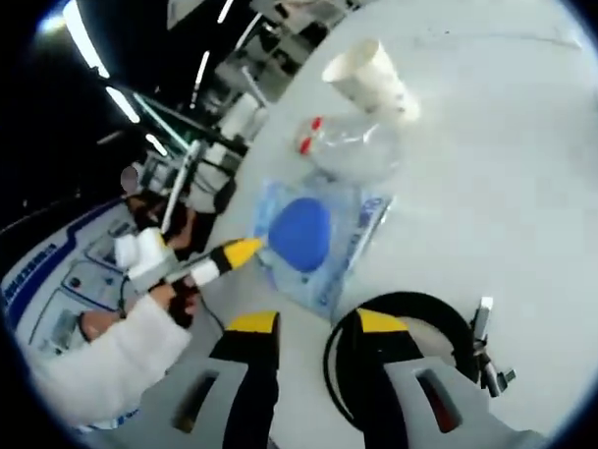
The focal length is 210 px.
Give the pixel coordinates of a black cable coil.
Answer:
(417, 305)

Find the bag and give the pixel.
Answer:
[349, 239]

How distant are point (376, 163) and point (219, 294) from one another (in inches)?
13.89

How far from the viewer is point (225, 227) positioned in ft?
1.521

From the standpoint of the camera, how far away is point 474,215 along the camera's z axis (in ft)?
0.328

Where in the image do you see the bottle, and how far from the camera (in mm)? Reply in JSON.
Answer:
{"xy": [353, 145], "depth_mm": 145}

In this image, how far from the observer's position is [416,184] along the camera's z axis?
144mm

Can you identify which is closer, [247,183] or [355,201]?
[355,201]

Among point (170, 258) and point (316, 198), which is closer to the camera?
point (316, 198)

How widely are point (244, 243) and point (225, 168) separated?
4.951 ft

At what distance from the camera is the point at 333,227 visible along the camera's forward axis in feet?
0.587

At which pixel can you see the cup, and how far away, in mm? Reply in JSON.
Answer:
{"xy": [363, 72], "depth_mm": 121}

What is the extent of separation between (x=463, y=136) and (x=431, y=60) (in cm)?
14.5

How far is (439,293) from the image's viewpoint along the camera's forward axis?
0.105 m

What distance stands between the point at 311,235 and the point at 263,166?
0.266 meters

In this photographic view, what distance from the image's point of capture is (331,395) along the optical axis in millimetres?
116

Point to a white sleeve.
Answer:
[114,371]

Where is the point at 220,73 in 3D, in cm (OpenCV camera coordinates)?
(-166.1, -304.0, 318.4)

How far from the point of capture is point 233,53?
9.599 feet

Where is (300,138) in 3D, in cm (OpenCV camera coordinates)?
(0.1, -8.9, 20.2)

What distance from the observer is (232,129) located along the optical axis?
169.1cm

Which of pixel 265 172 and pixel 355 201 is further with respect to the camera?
pixel 265 172
